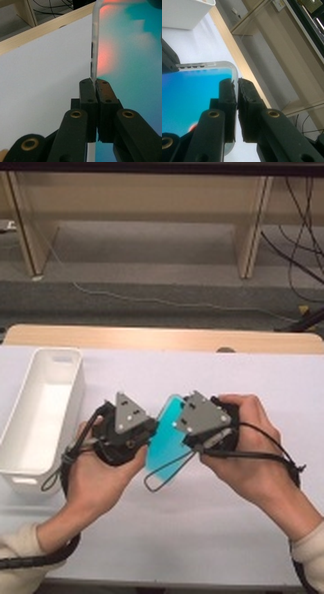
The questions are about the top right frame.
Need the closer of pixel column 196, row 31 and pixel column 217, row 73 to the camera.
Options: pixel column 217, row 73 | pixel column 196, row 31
pixel column 217, row 73
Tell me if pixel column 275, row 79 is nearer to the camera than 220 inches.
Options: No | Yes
Yes
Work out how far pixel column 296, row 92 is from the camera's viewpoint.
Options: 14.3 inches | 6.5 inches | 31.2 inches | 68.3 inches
68.3 inches
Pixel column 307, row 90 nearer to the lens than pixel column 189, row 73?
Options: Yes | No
No
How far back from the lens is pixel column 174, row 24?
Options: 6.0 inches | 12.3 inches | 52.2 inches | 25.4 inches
12.3 inches
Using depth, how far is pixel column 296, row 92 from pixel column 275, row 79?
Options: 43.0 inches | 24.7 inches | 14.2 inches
24.7 inches
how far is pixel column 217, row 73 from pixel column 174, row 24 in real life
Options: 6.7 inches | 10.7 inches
10.7 inches
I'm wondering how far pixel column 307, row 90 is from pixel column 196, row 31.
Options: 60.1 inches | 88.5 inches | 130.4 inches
60.1 inches
